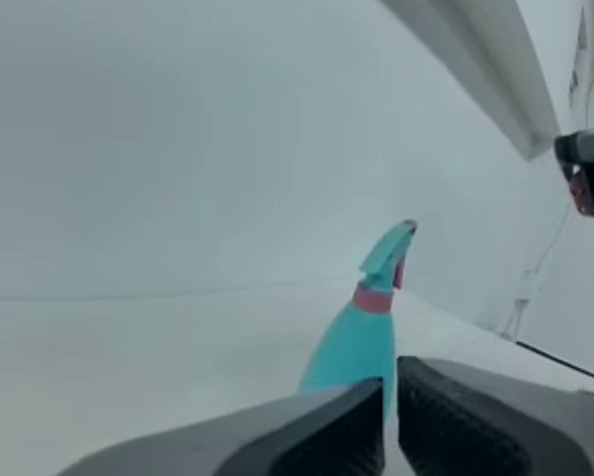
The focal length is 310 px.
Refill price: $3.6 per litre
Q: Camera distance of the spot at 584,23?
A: Somewhere near 946 millimeters.
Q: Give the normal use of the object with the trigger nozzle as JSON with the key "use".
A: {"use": "spraying liquid"}
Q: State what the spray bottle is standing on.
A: The spray bottle is standing on a pale, flat surface.
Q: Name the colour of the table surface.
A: White
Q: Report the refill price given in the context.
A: $3.6 per litre
